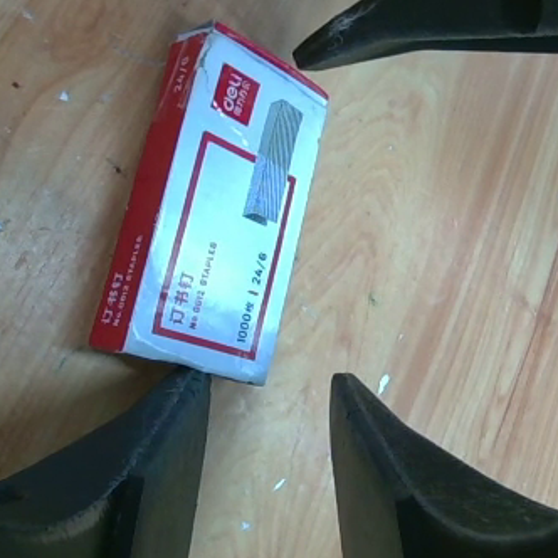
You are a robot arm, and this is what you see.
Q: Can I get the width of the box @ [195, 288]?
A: 3.7 cm
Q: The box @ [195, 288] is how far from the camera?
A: 13.3 cm
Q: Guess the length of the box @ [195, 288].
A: 6.8 cm
